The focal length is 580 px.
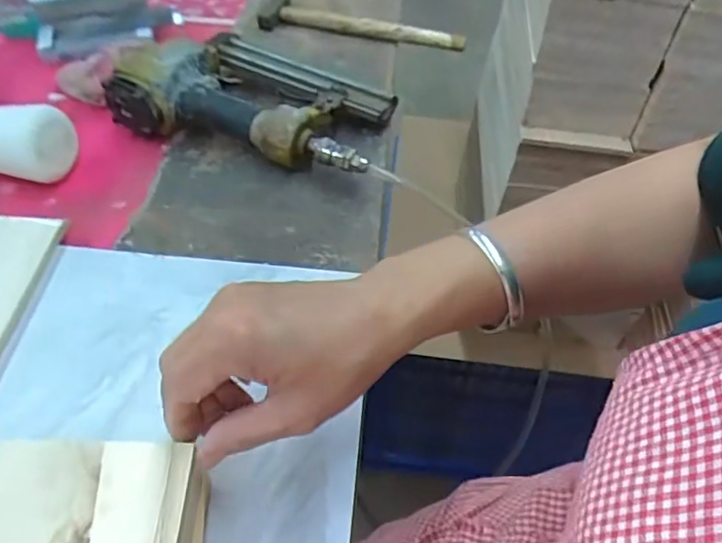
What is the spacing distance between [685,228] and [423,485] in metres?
0.85

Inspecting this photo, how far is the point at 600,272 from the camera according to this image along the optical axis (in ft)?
1.02

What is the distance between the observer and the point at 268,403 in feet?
0.93

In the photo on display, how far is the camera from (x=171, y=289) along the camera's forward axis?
43.3cm

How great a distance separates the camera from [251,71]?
0.61 meters

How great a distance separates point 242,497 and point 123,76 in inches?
15.45

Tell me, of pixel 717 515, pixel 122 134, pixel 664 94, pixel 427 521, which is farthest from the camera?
pixel 122 134

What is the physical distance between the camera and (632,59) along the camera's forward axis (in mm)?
485

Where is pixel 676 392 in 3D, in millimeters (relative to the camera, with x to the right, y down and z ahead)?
(95, 36, 176)

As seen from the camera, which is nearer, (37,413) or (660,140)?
(37,413)

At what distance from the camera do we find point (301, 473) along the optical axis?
1.139 ft

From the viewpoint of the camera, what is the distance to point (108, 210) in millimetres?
508

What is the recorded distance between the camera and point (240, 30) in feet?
2.40

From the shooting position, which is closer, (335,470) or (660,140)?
(335,470)

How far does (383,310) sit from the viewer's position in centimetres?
28.1

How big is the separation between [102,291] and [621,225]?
0.35 m

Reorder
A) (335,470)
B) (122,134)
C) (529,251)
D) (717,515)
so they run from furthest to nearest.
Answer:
(122,134) > (335,470) > (529,251) > (717,515)

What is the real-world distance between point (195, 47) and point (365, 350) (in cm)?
41.9

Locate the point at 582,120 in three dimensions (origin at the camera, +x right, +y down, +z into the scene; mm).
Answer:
(201, -137, 529)

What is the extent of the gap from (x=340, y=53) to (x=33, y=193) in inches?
14.35

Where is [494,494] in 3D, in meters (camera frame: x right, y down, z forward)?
(0.097, 0.162, 0.422)

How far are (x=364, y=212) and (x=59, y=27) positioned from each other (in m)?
0.46

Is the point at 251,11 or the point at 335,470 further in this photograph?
the point at 251,11
